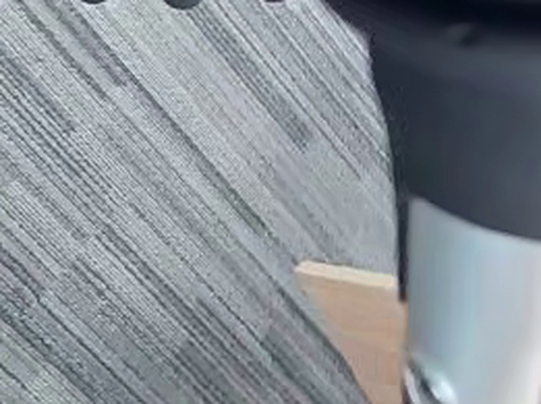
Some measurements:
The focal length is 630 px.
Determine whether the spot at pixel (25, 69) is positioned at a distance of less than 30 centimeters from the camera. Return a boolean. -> false
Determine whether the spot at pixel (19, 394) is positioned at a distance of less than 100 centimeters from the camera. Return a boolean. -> true
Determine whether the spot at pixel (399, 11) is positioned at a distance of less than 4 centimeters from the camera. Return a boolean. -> false
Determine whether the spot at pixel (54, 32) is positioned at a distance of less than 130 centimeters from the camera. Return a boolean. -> true
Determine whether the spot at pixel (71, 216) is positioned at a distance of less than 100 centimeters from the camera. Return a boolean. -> true
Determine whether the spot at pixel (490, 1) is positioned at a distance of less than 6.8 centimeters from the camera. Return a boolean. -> true
